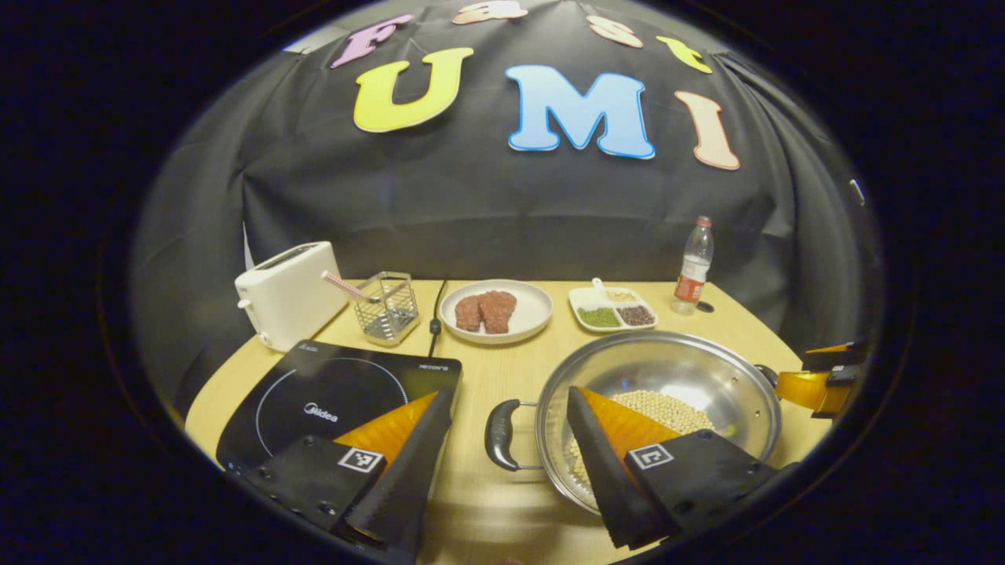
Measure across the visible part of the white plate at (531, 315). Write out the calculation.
Real size: about 21.7 cm
Edges: (440, 311), (552, 311)
Size in the image = 552 - 440 = 112 px
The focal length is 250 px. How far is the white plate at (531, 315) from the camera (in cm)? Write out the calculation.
Depth = focal length * real size / size in the image = 250 * 21.7 / 112 = 48.4 cm
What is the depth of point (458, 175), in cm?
53.1
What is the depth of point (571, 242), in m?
0.576
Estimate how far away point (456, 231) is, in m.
0.591
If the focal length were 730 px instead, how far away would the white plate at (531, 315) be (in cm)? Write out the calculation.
Depth = focal length * real size / size in the image = 730 * 21.7 / 112 = 141.4 cm
